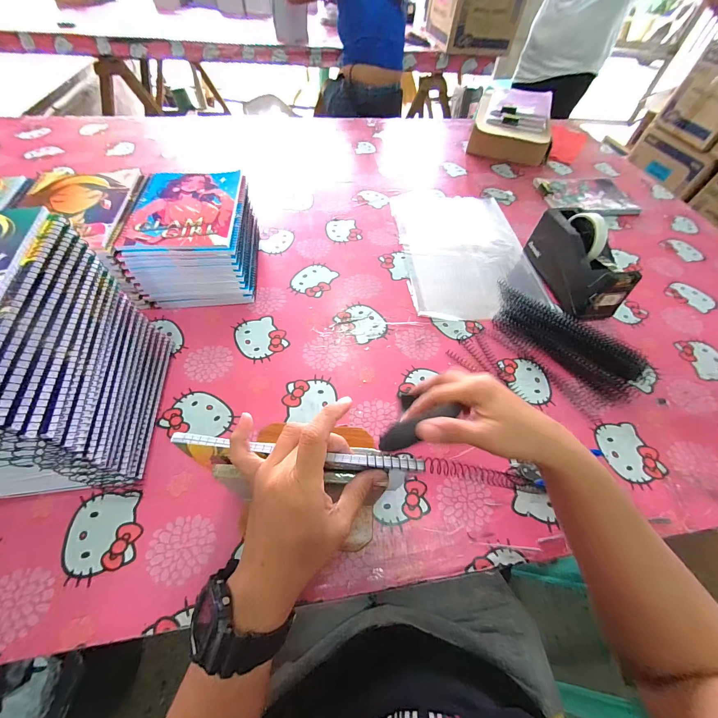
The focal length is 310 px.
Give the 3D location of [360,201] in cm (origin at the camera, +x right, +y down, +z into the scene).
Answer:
(0.2, -36.9, 72.1)

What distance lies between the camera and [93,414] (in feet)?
0.952

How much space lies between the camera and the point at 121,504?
0.350 meters

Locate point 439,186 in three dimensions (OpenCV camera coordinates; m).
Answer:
(0.204, -0.436, 0.782)

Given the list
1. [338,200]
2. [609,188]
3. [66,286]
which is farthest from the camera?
[609,188]

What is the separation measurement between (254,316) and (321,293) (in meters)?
0.122

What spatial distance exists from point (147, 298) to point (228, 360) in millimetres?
170

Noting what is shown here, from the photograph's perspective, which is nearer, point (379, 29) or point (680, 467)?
point (680, 467)

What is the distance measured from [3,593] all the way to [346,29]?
183.7 centimetres

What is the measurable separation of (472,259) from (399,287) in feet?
0.619

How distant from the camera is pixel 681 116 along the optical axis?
4.570ft

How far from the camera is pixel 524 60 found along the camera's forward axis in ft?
4.966

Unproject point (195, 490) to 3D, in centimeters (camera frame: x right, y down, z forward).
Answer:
(-18.9, 15.1, 35.5)

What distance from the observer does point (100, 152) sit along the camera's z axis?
791mm

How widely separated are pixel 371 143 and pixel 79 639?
1.111 metres

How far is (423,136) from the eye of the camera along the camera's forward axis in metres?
0.949

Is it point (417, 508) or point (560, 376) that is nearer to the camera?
point (417, 508)

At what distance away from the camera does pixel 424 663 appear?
0.477 meters

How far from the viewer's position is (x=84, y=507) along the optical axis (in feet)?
1.127

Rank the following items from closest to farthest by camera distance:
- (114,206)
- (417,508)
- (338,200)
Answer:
(417,508) → (114,206) → (338,200)

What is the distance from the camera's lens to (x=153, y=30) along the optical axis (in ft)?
5.390

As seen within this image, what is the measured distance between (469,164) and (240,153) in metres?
0.637

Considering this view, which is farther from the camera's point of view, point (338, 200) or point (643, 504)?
point (338, 200)
